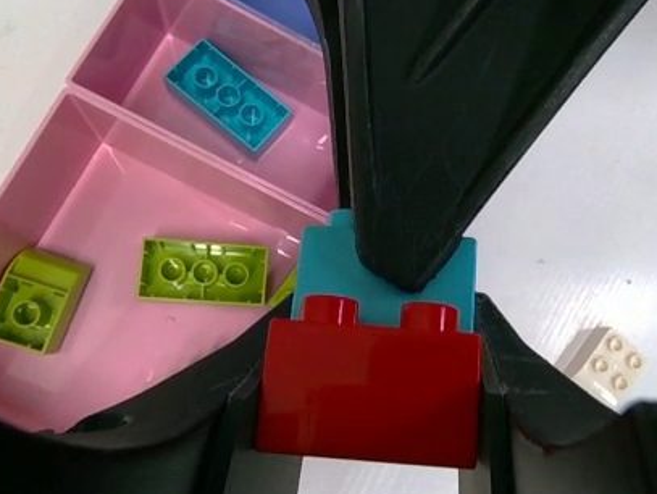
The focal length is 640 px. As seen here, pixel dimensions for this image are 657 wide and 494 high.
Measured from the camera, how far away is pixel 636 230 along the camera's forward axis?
0.395m

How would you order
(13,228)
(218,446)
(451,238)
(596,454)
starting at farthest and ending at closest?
(13,228) > (451,238) > (218,446) > (596,454)

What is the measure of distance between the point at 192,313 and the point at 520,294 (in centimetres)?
19.2

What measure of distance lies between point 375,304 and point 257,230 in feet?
0.857

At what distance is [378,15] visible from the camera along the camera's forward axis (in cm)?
11.0

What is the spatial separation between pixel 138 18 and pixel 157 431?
0.303 m

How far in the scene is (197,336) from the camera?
35.2 cm

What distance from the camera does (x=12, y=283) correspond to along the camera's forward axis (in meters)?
0.329

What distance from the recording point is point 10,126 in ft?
1.189

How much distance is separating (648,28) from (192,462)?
1.510ft

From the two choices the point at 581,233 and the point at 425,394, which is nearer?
the point at 425,394

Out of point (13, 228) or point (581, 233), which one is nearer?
point (13, 228)

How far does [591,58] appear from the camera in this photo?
108 mm

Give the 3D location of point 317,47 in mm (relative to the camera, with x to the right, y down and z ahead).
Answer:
(-5, -98, 314)

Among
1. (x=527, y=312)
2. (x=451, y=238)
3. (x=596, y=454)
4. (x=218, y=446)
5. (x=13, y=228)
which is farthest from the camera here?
(x=527, y=312)

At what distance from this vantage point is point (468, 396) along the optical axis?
0.300 feet

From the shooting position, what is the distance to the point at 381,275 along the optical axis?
10.8 cm

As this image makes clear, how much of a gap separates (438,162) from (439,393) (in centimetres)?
4.0

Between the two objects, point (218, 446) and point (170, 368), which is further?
point (170, 368)

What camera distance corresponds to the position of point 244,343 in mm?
111

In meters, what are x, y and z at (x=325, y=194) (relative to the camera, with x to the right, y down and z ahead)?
(-0.001, -0.031, 0.373)

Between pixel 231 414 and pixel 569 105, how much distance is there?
38.1 centimetres

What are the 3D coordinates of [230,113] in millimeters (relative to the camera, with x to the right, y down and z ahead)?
(-54, -74, 360)
